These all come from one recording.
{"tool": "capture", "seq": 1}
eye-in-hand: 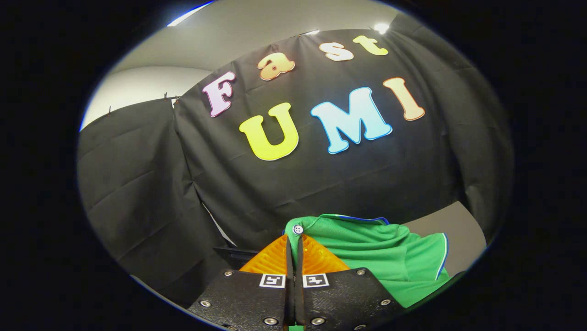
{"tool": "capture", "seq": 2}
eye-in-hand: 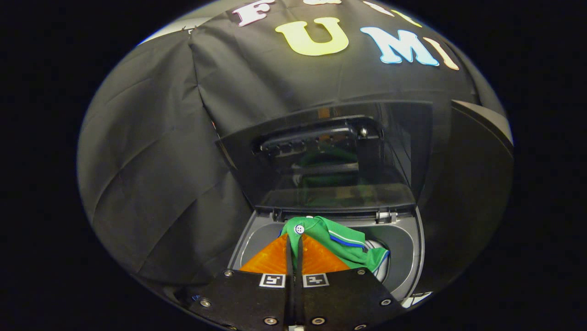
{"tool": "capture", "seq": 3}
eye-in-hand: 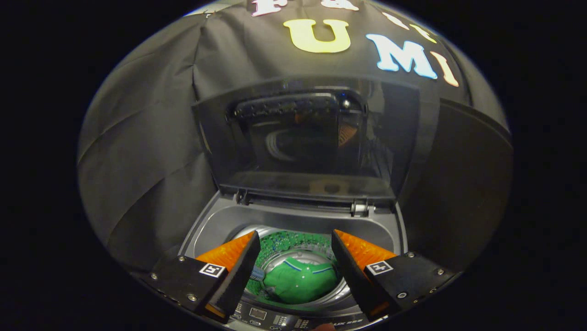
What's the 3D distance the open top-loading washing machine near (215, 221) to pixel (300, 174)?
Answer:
21.7 cm
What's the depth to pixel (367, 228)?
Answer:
23.0 cm
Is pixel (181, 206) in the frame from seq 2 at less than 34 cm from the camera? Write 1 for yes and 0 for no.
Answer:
0
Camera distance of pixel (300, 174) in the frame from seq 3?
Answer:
24.3 cm
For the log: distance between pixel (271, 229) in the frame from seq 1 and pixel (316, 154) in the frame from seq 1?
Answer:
59.1 cm
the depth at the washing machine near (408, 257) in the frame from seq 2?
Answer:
17.1 cm
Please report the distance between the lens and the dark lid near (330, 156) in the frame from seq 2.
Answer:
21.5 cm
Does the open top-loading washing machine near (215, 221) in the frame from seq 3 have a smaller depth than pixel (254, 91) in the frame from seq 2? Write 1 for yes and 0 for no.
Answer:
1
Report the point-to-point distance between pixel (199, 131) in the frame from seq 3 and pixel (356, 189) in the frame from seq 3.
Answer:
30.5 cm
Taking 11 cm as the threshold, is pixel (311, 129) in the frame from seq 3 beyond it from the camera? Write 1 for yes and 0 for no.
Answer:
1
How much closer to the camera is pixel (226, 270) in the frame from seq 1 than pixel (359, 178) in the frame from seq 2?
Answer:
16.4 cm
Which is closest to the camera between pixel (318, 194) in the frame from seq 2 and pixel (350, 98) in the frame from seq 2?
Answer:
Pixel (318, 194) in the frame from seq 2
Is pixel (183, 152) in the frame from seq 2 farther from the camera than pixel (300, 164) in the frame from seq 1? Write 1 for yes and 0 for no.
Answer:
0
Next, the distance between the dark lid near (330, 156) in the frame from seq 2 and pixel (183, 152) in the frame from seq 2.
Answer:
61.6 cm
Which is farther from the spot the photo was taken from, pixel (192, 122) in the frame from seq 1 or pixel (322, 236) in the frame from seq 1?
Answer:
Pixel (192, 122) in the frame from seq 1
